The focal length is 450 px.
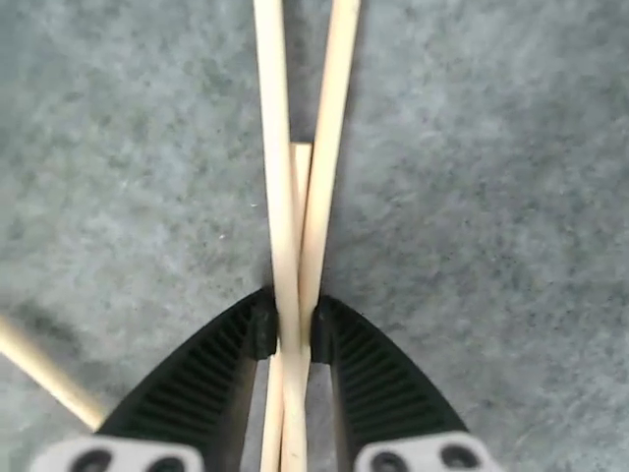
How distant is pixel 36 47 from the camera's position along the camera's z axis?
0.11 m

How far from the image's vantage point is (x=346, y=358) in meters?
0.10

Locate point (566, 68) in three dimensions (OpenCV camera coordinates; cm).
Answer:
(6.3, -4.0, 10.9)

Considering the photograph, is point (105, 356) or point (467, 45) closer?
point (467, 45)

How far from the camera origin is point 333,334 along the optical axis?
0.11 m

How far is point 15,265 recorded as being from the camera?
0.13 meters

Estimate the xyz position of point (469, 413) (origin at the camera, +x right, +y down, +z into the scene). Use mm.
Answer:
(51, 58, 142)

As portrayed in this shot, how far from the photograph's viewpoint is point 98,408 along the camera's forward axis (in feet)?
0.46

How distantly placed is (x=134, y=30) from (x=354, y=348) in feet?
0.30

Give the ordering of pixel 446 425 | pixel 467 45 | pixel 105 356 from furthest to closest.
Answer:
1. pixel 105 356
2. pixel 467 45
3. pixel 446 425

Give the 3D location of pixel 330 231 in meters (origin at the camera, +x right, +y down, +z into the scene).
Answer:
(0.006, 0.000, 0.125)

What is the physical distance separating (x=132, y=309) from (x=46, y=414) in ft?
0.17

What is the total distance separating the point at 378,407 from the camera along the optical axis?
0.291 feet

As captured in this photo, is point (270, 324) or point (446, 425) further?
point (270, 324)

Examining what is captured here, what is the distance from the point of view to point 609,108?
0.11m

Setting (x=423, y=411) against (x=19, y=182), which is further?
(x=19, y=182)

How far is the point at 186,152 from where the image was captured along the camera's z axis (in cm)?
11.8

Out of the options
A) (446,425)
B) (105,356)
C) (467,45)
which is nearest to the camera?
(446,425)

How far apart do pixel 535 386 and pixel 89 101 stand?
0.497ft

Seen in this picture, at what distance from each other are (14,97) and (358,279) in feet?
0.33

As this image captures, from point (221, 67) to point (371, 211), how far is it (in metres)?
0.05

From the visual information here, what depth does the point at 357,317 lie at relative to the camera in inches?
4.56

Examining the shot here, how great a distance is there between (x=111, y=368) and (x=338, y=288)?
2.94 inches
